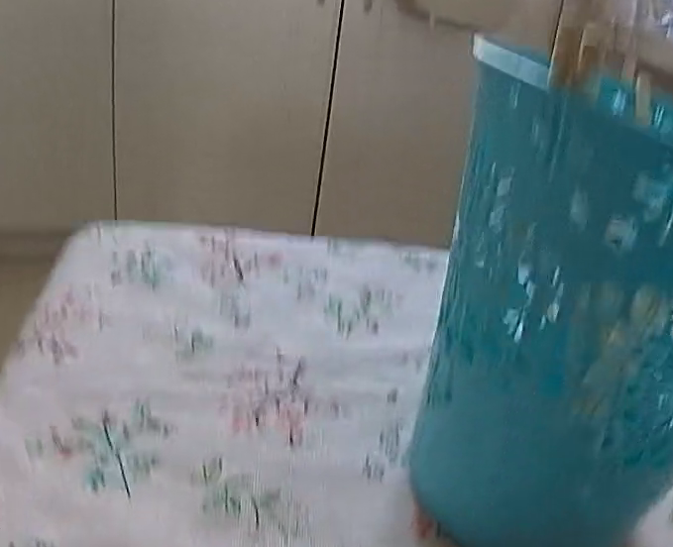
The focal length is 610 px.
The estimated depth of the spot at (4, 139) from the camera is 99 cm.
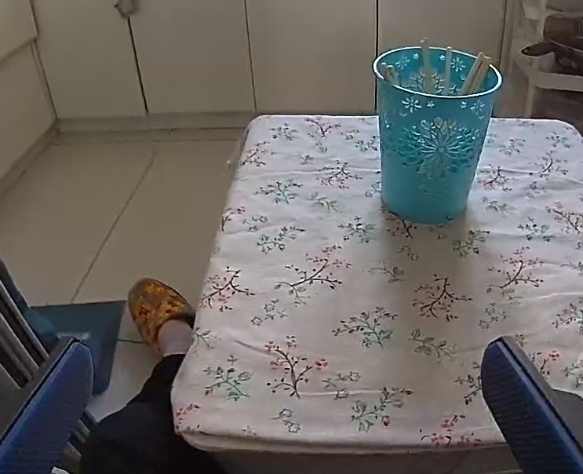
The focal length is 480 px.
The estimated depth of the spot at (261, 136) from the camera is 66 cm.
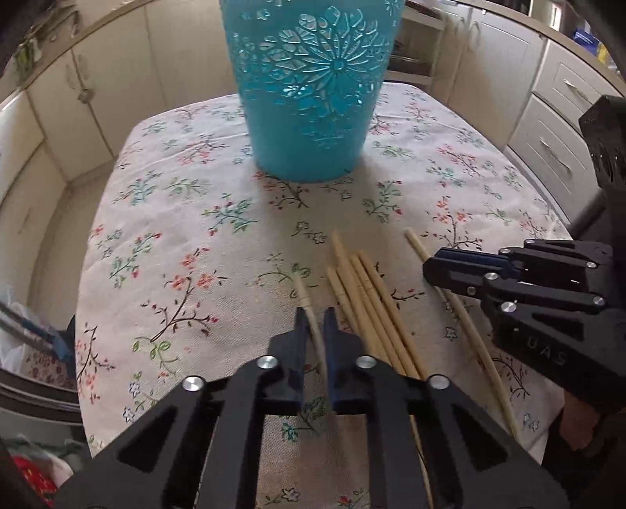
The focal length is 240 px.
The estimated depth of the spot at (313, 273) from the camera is 15 cm.
